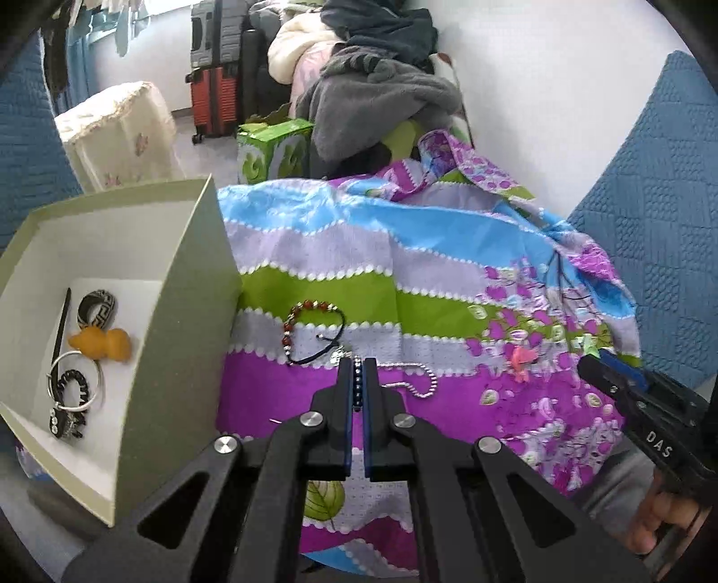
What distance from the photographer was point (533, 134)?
44.7 centimetres

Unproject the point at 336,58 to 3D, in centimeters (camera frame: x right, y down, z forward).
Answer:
(-4.6, -57.1, 48.0)

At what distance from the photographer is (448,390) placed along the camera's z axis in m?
0.203

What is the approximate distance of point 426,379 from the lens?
205 mm

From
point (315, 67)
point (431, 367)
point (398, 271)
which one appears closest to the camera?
point (431, 367)

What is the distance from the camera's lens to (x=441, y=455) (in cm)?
6.2

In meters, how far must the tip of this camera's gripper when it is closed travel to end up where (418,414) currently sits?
0.089

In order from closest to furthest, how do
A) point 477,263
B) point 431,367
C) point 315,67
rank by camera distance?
point 431,367
point 477,263
point 315,67

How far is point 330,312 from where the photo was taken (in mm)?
220

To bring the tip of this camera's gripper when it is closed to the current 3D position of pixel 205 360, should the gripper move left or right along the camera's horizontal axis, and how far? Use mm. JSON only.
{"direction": "left", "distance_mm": 87}

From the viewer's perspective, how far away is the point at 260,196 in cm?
28.7

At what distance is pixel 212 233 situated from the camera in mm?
142

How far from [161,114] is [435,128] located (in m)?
0.640

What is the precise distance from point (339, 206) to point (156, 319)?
245 millimetres

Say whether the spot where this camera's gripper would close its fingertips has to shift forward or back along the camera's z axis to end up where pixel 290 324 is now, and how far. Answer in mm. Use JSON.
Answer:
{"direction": "forward", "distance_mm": 76}

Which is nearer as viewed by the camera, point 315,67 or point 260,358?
point 260,358

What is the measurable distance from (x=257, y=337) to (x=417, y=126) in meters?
0.528

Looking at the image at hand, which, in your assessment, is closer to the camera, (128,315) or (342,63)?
(128,315)

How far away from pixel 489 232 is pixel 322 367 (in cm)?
26.3

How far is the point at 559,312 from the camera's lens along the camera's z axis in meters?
0.291

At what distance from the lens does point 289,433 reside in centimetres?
7.0

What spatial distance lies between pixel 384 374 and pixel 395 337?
30 millimetres

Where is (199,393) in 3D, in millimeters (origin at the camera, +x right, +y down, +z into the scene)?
(-87, 55, 129)

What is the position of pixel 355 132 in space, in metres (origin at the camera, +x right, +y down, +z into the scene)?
(0.000, -0.342, 0.505)

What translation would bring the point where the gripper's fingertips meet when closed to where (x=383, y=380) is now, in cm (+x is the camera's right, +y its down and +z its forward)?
(2.0, 2.7, 6.3)

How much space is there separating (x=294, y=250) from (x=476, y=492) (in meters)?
0.238

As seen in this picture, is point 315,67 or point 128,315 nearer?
point 128,315
